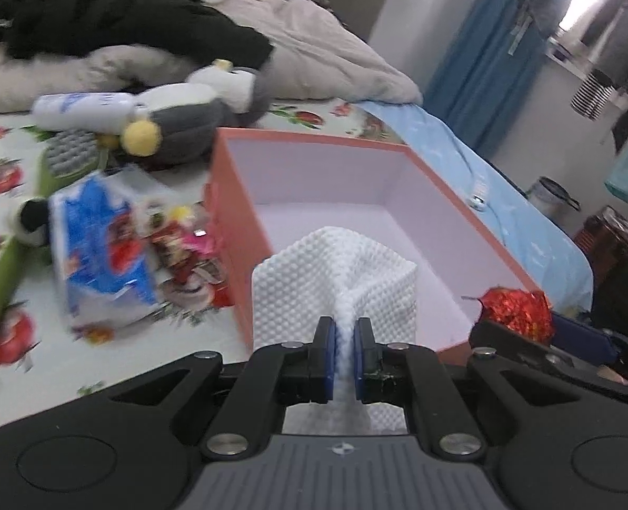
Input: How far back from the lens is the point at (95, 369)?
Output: ~0.32m
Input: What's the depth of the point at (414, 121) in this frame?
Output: ~1.04m
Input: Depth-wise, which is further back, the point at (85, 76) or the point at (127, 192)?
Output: The point at (85, 76)
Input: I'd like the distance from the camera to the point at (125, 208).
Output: ~0.39m
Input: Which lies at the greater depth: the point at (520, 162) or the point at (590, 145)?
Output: The point at (520, 162)
